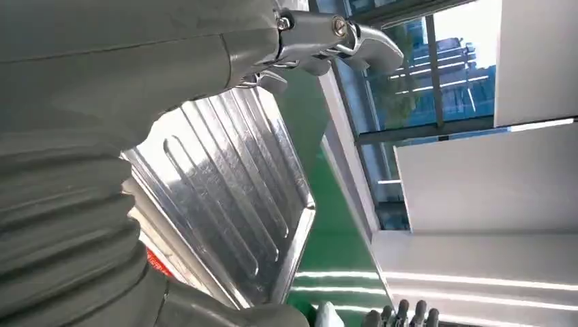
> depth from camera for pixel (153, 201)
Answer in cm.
roughly 21.9 centimeters
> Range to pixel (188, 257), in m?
roughly 0.248 meters
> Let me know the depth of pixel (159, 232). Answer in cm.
roughly 22.7 centimeters
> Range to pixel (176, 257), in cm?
roughly 24.2 centimeters
